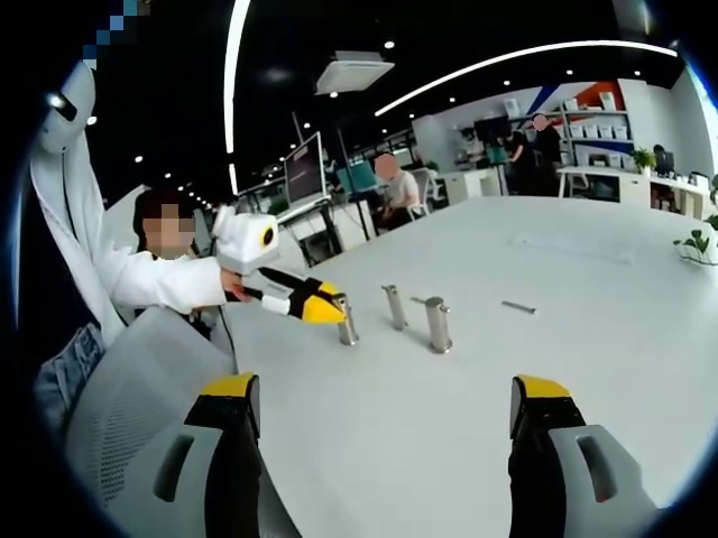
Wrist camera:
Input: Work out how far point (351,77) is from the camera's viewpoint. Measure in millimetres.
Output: 2447 millimetres.
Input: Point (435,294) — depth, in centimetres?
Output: 36.9 centimetres.
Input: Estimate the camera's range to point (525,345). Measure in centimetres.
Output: 21.3 centimetres.
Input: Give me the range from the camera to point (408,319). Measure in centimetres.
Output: 32.7 centimetres.
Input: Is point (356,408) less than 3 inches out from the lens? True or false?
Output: False.
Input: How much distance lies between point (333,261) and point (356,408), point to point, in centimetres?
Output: 51.0 centimetres.
